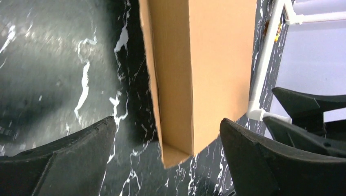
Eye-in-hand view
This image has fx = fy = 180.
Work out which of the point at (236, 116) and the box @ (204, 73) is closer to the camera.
The box @ (204, 73).
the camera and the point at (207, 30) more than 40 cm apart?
No
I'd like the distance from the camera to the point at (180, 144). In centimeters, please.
23.7 cm, roughly.
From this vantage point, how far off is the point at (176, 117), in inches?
I'd say 8.9 in.
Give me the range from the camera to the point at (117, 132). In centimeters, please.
Roughly 21.4 cm from the viewpoint.
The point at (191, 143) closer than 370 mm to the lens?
Yes
